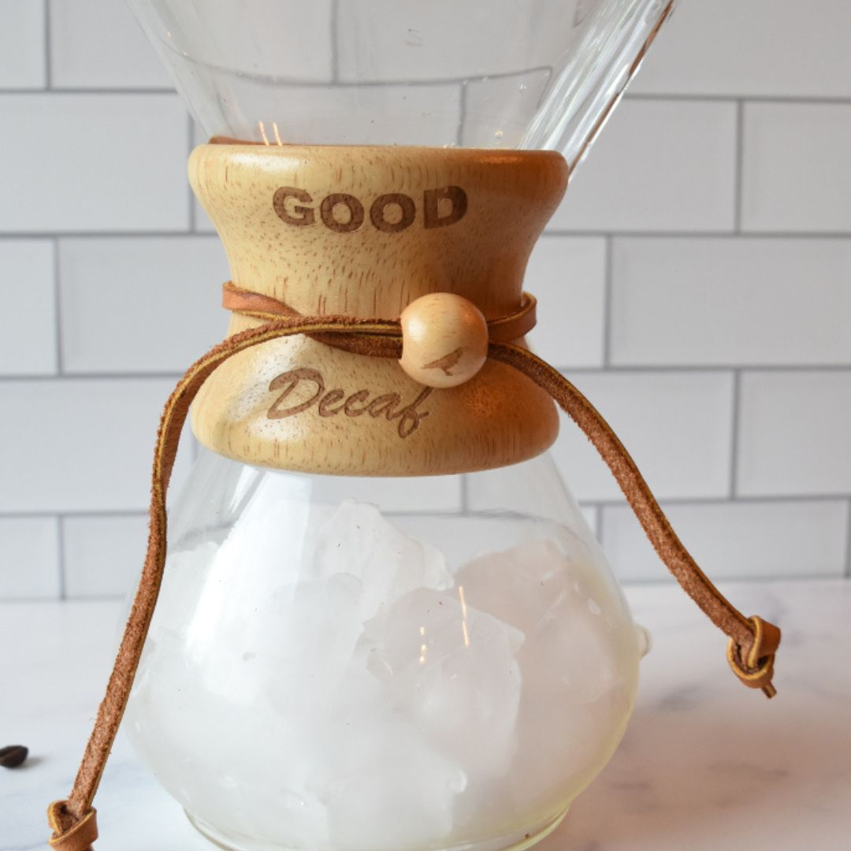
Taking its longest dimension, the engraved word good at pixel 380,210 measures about 4.5 cm.
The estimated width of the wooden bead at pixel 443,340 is 2.2 cm.
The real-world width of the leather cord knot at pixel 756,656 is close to 1.2 cm.
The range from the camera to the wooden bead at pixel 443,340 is 39.6 cm.
